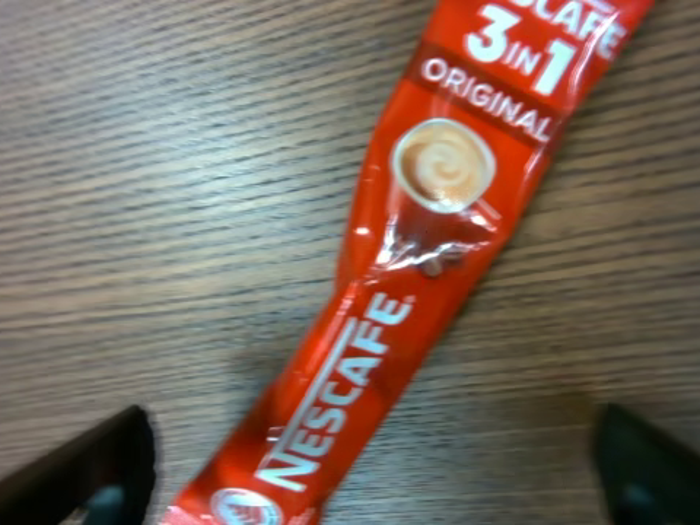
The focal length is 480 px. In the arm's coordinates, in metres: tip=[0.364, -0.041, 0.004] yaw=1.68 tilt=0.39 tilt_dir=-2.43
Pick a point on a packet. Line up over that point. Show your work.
Packet: pixel (515, 56)
Spot straight below the gripper: (370, 431)
Offset right in the picture ≈ 0.025 m
Offset up in the picture ≈ 0.071 m
Picture right, in the arm's axes = (cos(yaw), sin(yaw)) = (cos(1.68), sin(1.68)) = (-0.109, 0.994)
Picture up, in the arm's axes = (-sin(yaw), cos(yaw)) = (-0.994, -0.109)
Move = offset right * picture right + offset up * picture up = 0.025 * (-0.109, 0.994) + 0.071 * (-0.994, -0.109) = (-0.073, 0.017) m
Goal = tip + move = (0.364, -0.041) + (-0.073, 0.017) = (0.291, -0.024) m
Distance to move = sqrt((-0.073)^2 + 0.017^2) = 0.075 m
Lined up before the move (within 0.02 m)? 0.075 >= 0.02, so no
